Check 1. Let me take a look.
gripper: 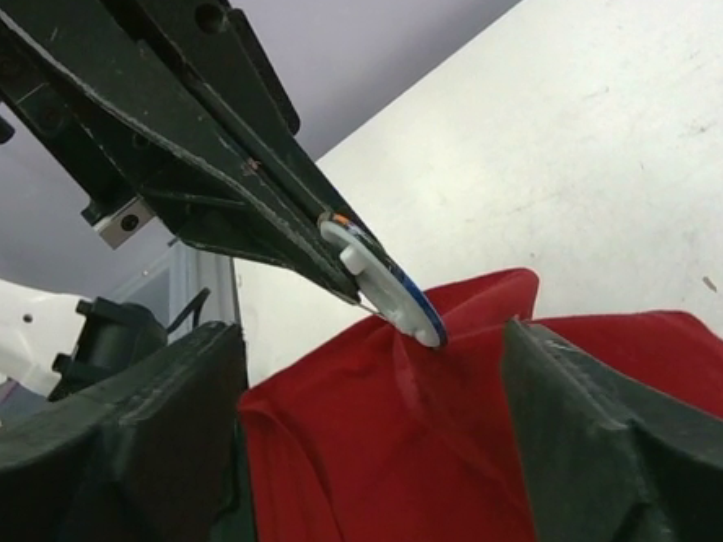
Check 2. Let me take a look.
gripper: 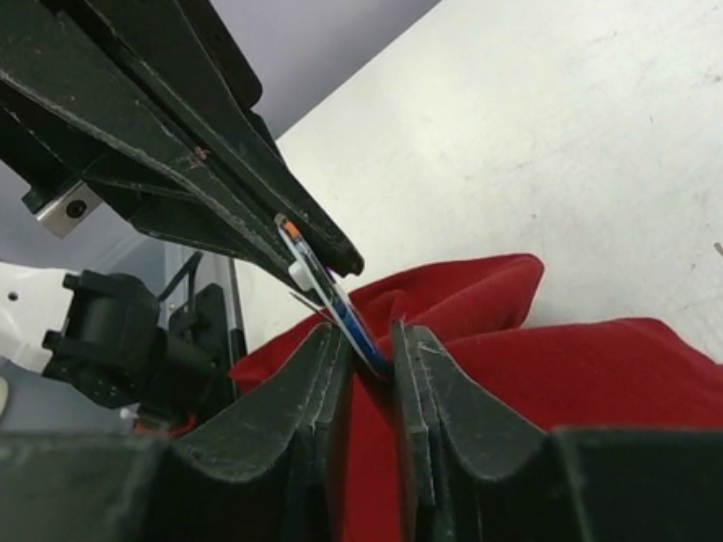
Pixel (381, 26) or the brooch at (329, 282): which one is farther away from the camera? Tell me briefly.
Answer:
Between pixel (381, 26) and the brooch at (329, 282), the object deeper in the scene is pixel (381, 26).
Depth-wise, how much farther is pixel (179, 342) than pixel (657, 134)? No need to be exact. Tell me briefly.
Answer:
The range offset of pixel (179, 342) beyond pixel (657, 134) is 13 cm.
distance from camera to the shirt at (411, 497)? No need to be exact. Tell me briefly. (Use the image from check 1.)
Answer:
Seen from the camera, the shirt at (411, 497) lies at a depth of 42 cm.
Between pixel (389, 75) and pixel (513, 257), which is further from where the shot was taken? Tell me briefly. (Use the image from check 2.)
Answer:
Out of pixel (513, 257) and pixel (389, 75), the one further from the camera is pixel (389, 75).
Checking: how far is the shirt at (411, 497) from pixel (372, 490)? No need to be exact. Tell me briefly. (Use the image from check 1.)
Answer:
The estimated distance from pixel (372, 490) to the shirt at (411, 497) is 3 cm.
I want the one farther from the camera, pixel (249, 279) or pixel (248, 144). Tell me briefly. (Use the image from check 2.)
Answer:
When pixel (249, 279) and pixel (248, 144) are compared by camera distance, the farther is pixel (249, 279).
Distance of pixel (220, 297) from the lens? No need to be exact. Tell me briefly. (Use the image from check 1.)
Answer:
Pixel (220, 297) appears at a camera distance of 67 cm.
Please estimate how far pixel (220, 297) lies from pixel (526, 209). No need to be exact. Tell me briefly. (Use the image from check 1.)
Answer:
The distance separating pixel (220, 297) and pixel (526, 209) is roughly 34 cm.
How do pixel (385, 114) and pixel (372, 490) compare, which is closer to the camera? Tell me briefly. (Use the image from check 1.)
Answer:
Of pixel (385, 114) and pixel (372, 490), the lower depth value goes to pixel (372, 490).
